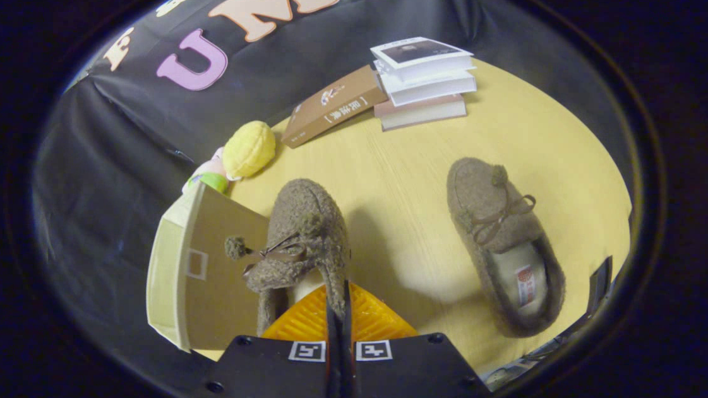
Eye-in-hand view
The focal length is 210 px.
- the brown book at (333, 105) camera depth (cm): 39
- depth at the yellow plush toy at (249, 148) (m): 0.43
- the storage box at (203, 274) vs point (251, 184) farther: point (251, 184)
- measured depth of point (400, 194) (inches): 12
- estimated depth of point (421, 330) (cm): 19
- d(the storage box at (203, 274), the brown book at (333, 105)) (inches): 16
